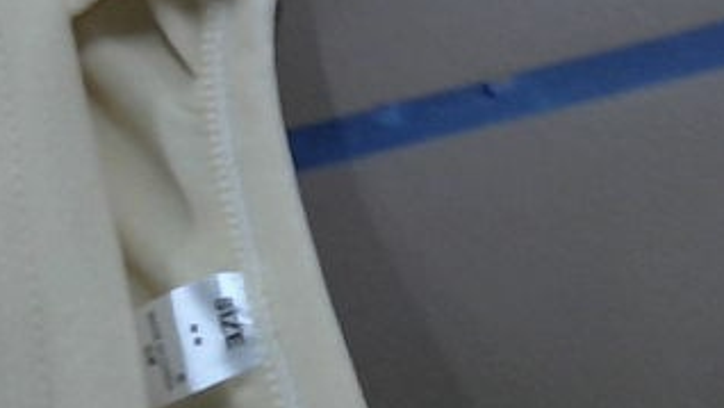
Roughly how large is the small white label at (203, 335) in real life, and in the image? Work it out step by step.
Actual size ≈ 2.1 cm
Endpoints: (144, 356), (252, 318)
Size in pixels = sqrt((252 - 144)^2 + (356 - 318)^2) = 114 px
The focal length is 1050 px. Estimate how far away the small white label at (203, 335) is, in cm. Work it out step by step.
Distance = focal length * actual size / size in pixels = 1050 * 2.1 / 114 = 19.3 cm
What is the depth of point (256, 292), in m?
0.19
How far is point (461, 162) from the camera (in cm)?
21.7
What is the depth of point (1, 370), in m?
0.18
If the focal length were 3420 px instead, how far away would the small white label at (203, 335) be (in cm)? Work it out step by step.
Distance = focal length * actual size / size in pixels = 3420 * 2.1 / 114 = 63.0 cm
